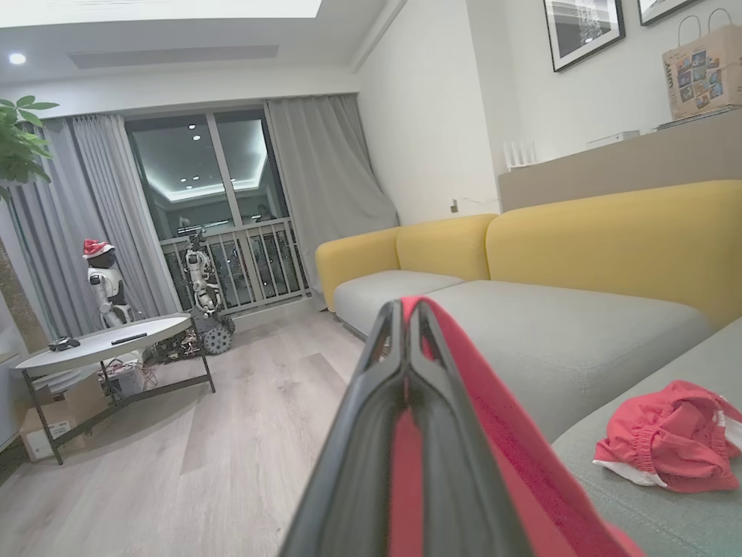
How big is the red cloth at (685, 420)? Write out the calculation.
Real size ≈ 13.2 cm
Endpoints: (662, 479), (699, 386)
Size in the image = sqrt((699 - 662)^2 + (479 - 386)^2) = 100 px
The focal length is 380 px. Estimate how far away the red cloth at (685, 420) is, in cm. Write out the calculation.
Depth = focal length * real size / size in the image = 380 * 13.2 / 100 = 50.2 cm
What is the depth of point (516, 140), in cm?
246.0
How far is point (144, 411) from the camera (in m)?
2.027
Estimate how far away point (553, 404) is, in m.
0.922
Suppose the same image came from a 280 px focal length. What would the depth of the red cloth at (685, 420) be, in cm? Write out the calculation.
Depth = focal length * real size / size in the image = 280 * 13.2 / 100 = 37.0 cm
